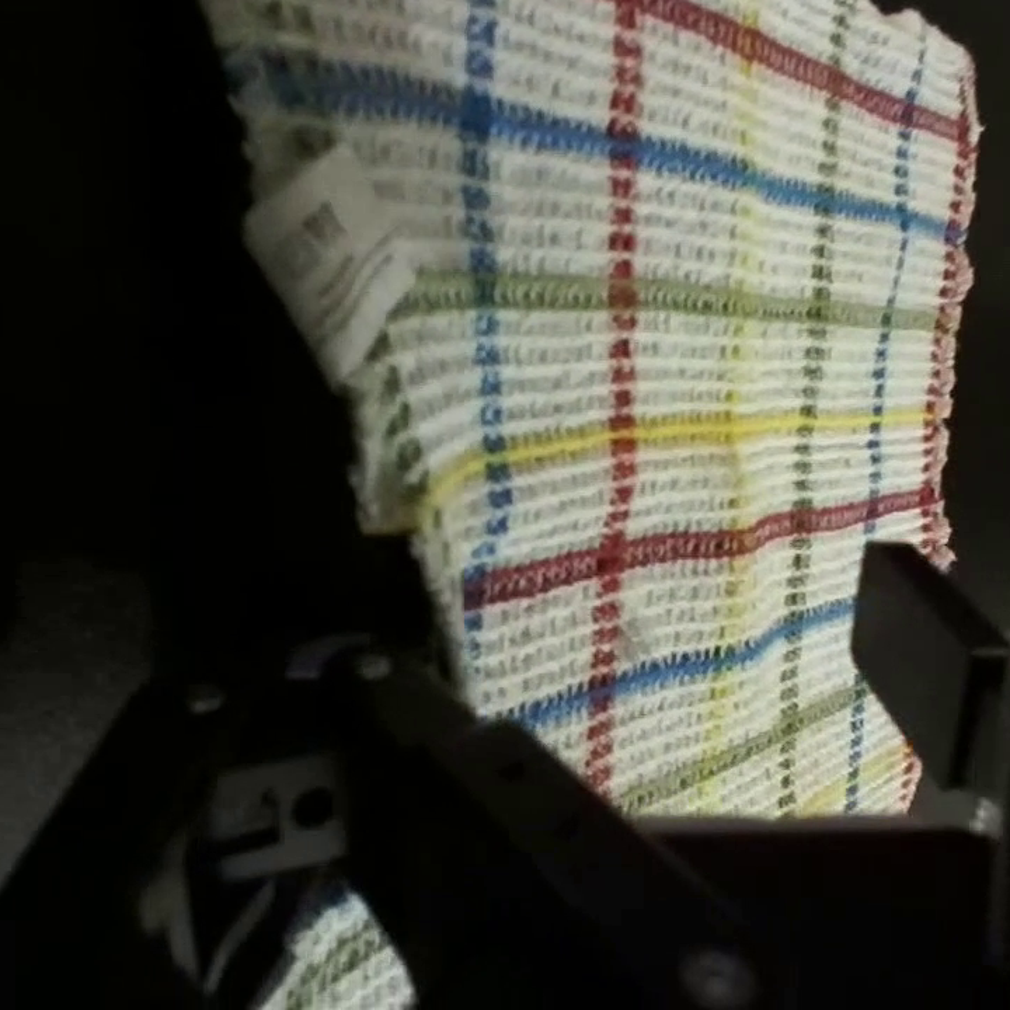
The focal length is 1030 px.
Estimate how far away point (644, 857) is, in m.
0.081
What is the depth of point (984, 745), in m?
0.131
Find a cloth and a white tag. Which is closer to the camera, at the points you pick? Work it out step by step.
Cloth: pixel (672, 170), depth ≈ 21.2 cm
White tag: pixel (324, 243), depth ≈ 14.9 cm
Compare the depths: 14.9 < 21.2
Answer: white tag
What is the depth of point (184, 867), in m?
0.093
